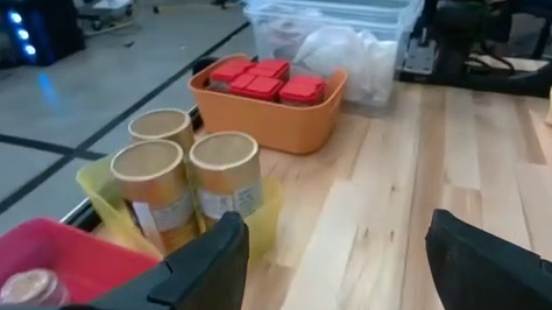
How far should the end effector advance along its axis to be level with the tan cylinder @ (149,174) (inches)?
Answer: 7.8 in
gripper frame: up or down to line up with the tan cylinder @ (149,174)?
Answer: down
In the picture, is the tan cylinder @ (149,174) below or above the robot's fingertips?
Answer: above
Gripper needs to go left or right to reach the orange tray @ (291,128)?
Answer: left
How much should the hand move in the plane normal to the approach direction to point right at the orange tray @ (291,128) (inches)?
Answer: left by 1.0 in / down by 2.6 in
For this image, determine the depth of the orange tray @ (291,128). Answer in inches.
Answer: 19.2 in
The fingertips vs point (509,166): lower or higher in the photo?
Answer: lower
